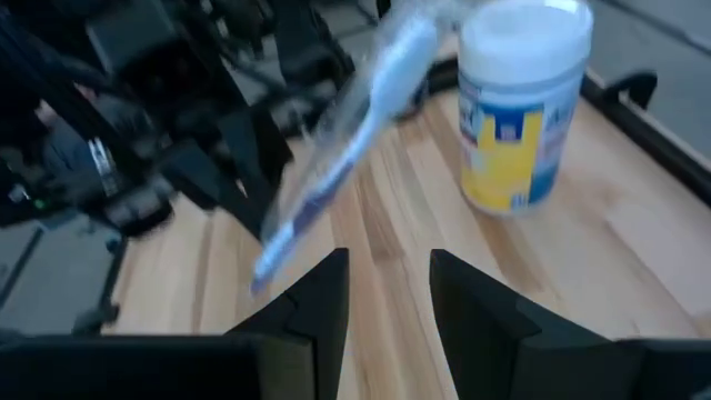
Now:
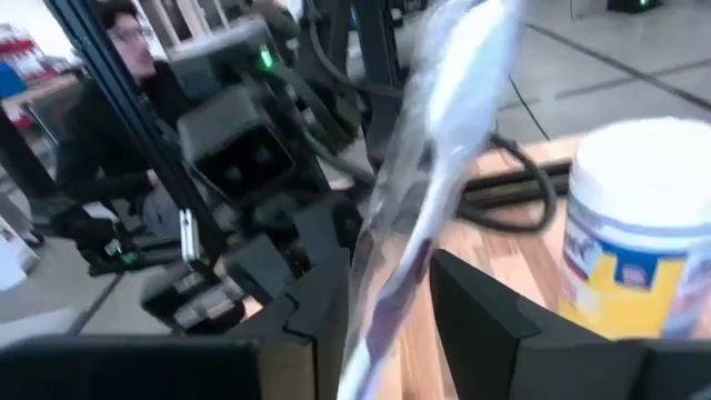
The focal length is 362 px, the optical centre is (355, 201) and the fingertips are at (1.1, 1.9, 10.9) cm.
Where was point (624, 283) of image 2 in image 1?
[502, 140]
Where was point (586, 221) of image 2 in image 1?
[471, 91]
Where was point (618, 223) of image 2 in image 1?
[495, 87]
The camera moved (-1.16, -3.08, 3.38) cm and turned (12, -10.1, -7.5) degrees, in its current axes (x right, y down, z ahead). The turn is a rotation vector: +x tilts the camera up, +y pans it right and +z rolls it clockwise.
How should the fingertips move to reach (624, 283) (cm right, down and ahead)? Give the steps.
In image 1: (502, 140)
Lens distortion: small
Without the rotation = (502, 140) rotated by (-12, 10.1, 7.5) degrees = (584, 240)
Parallax in y = 240 - 283 = -43 px
Pixels from centre = 240 - 201 = 39 px
Depth = (focal length · move down - pixels from centre · move ahead) / parallax = (362 · (-3.08) - 39 · 3.38) / (-43) = (-1114.96 - 131.82) / (-43) = -1246.78 / (-43) = 29.0 cm
Right of the camera ≈ 21.9 cm
Down from the camera ≈ 6.6 cm
Offset = (right, down, depth) - fingertips = (21.9, 6.6, 29.0) - (1.1, 1.9, 10.9) = (20.8, 4.7, 18.1) cm
Would the fingertips close on that exact spot? no
